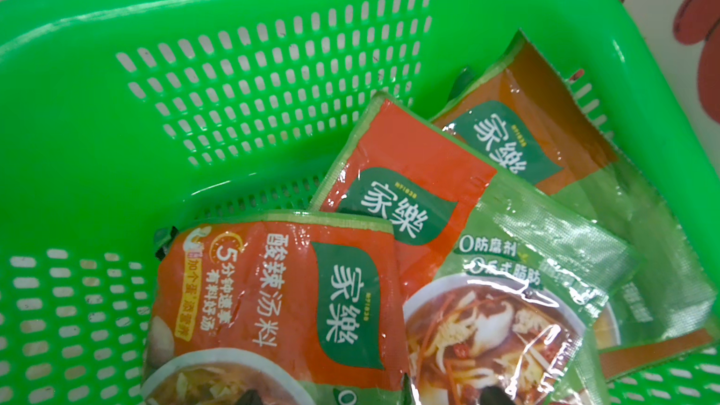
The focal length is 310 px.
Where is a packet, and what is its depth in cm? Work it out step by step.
Pixel: (277, 303)
Edges: (142, 387), (405, 354)
Apparent size = √((405 - 142)² + (387 - 354)²) = 265 px
Actual size ≈ 11.3 cm
Distance = focal length · actual size / apparent size = 310 · 11.3 / 265 = 13.2 cm
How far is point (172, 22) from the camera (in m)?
0.11
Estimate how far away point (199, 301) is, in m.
0.13
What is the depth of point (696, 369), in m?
0.12
